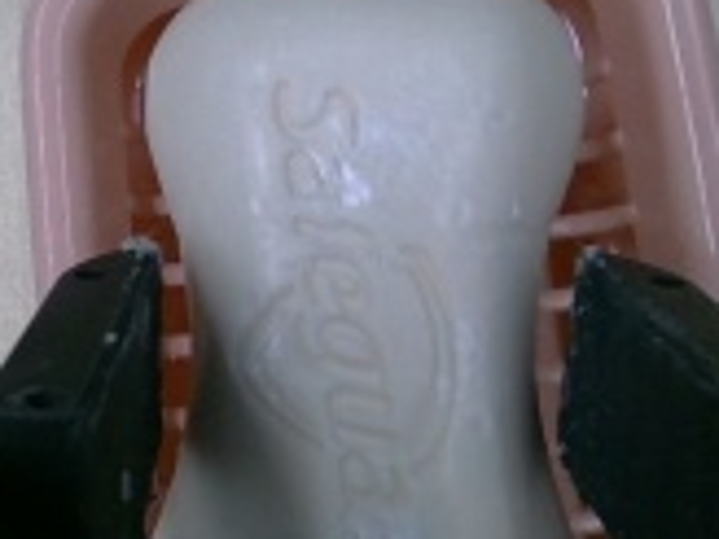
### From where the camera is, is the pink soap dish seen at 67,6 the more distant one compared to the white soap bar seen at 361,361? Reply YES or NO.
YES

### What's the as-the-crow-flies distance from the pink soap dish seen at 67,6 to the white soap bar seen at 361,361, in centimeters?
~6.3cm

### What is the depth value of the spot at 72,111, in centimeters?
The camera is 11.3cm from the spot at 72,111.

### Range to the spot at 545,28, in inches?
Its depth is about 3.4in.

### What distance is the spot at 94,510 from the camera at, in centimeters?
Close to 6.9cm.

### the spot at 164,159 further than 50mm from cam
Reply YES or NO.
YES

